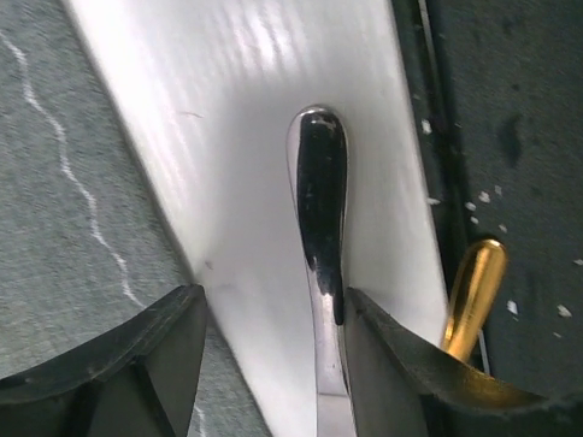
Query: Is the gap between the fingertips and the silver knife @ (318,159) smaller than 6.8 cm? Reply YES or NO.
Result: YES
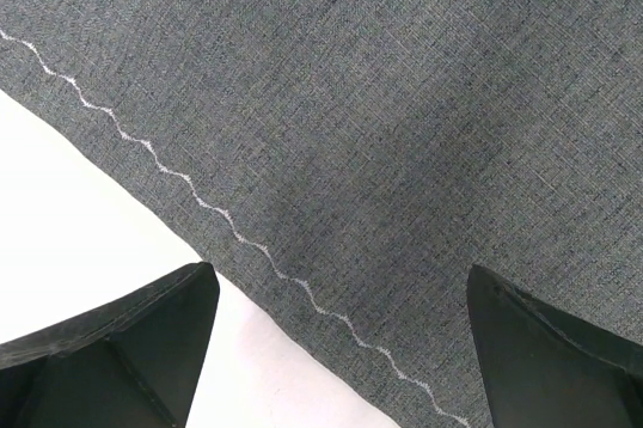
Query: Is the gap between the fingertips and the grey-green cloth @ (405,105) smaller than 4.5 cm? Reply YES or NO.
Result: NO
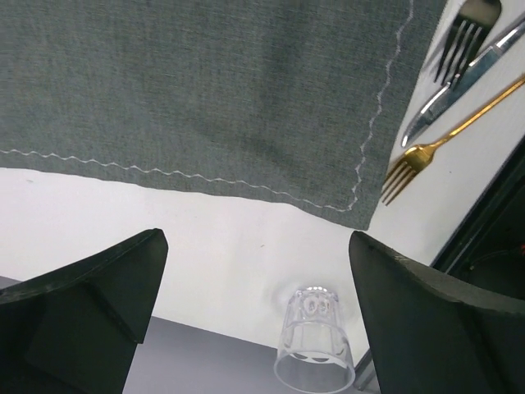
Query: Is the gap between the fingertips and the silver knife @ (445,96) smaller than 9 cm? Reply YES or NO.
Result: NO
